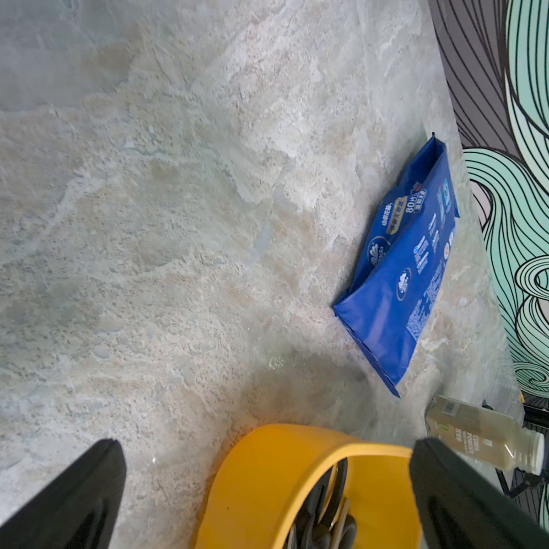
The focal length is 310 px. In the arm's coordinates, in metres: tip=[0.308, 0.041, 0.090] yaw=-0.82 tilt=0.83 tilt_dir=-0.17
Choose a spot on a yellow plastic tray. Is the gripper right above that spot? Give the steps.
Yellow plastic tray: at (269, 473)
Where the gripper would land: (160, 384)
Gap right in the picture ≈ 0.037 m
Gap up in the picture ≈ -0.040 m
Picture right, in the arm's axes = (cos(yaw), sin(yaw)) = (cos(-0.82), sin(-0.82)) = (0.682, -0.731)
Picture up, in the arm's axes = (-sin(yaw), cos(yaw)) = (0.731, 0.682)
Move = gap right × picture right + gap up × picture up = 0.037 × (0.682, -0.731) + (-0.040) × (0.731, 0.682) = (-0.004, -0.054) m
Goal = tip + move = (0.308, 0.041) + (-0.004, -0.054) = (0.304, -0.013) m
Distance to move = √((-0.004)² + (-0.054)²) = 0.054 m
Lined up (within 0.02 m)? 0.054 ≥ 0.02, so no
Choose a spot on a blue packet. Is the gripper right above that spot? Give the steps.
Blue packet: at (384, 305)
Where the gripper would land: (160, 384)
Gap right in the picture ≈ 0.179 m
Gap up in the picture ≈ 0.028 m
Picture right, in the arm's axes = (cos(yaw), sin(yaw)) = (cos(-0.82), sin(-0.82)) = (0.682, -0.731)
Picture up, in the arm's axes = (-sin(yaw), cos(yaw)) = (0.731, 0.682)
Move = gap right × picture right + gap up × picture up = 0.179 × (0.682, -0.731) + 0.028 × (0.731, 0.682) = (0.143, -0.112) m
Goal = tip + move = (0.308, 0.041) + (0.143, -0.112) = (0.451, -0.071) m
Distance to move = √(0.143² + (-0.112)²) = 0.182 m
Lined up (within 0.02 m)? 0.182 ≥ 0.02, so no
